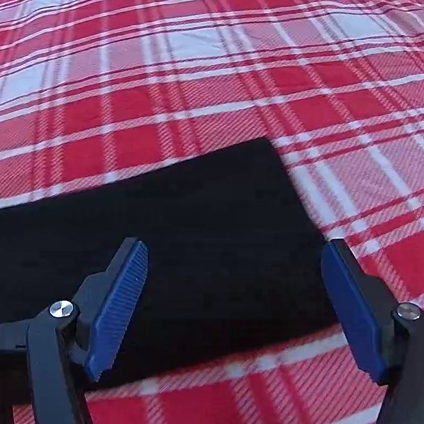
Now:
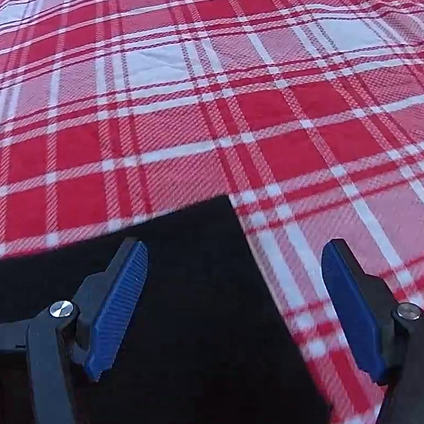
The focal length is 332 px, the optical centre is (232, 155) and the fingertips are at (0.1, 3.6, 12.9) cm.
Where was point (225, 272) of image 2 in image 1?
[270, 194]
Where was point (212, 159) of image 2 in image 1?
[251, 114]
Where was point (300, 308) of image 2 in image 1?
[332, 225]
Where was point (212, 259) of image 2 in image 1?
[258, 180]
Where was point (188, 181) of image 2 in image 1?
[233, 129]
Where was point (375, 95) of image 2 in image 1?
[381, 72]
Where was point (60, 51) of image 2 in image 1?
[105, 30]
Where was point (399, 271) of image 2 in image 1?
[409, 198]
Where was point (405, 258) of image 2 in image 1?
[413, 188]
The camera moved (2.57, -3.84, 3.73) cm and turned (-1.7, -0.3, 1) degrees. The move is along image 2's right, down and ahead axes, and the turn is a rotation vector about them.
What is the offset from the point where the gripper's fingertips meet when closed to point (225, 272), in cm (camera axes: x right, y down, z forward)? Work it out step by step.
Same point in image 1: (270, 194)
Lens distortion: small
Without the rotation = (270, 194) rotated by (1.7, 0.3, -1) degrees = (272, 183)
Shift in y = 183 − 272 = -89 px
Pixels from centre = 183 − 155 = 28 px
Depth = (focal length × move down − pixels from centre × move ahead) ÷ shift = (332 × (-3.84) − 28 × 3.73) ÷ (-89) = (-1274.88 − 104.44) ÷ (-89) = -1379.32 ÷ (-89) = 15.5 cm
Right of the camera ≈ -0.3 cm
Down from the camera ≈ 5.7 cm
From the fingertips = (right, down, depth) − fingertips = (-0.3, 5.7, 15.5) − (0.1, 3.6, 12.9) = (-0.4, 2.1, 2.6) cm
Would closing now pinch that exact spot? no
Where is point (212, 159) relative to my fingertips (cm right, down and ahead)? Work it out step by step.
Same point in image 1: (251, 114)
Lens distortion: small
Without the rotation = (251, 114) rotated by (1.7, 0.3, -1) degrees = (252, 104)
Shift in y = 104 − 159 = -55 px
Pixels from centre = 104 − 155 = -51 px
Depth = (focal length × move down − pixels from centre × move ahead) ÷ shift = (332 × (-3.84) − (-51) × 3.73) ÷ (-55) = (-1274.88 − (-190.23)) ÷ (-55) = -1084.65 ÷ (-55) = 19.7 cm
Right of the camera = (x − centre x) × depth ÷ focal length = (212 − 232) × 19.7 ÷ 332 = -1.2 cm
Down from the camera = (y − centre y) × depth ÷ focal length = (159 − 155) × 19.7 ÷ 332 = 0.2 cm
From the fingertips = (right, down, depth) − fingertips = (-1.2, 0.2, 19.7) − (0.1, 3.6, 12.9) = (-1.3, -3.4, 6.8) cm
Would closing now pinch that exact spot? no
